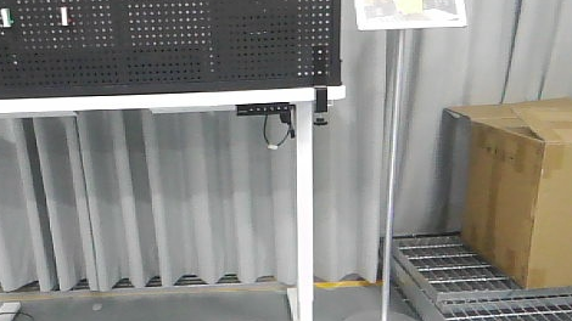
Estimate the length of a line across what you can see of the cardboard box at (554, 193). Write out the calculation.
Real size: about 56.9 cm
Edge pixels: (554, 103), (554, 286)
Size in the image = 286 - 103 = 183 px
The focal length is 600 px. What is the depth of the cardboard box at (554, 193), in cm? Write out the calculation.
Depth = focal length * real size / size in the image = 600 * 56.9 / 183 = 186.6 cm
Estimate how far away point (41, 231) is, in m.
2.252
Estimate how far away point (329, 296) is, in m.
2.292
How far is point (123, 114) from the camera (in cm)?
209.5
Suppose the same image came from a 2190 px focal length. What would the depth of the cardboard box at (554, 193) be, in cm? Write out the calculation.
Depth = focal length * real size / size in the image = 2190 * 56.9 / 183 = 680.9 cm
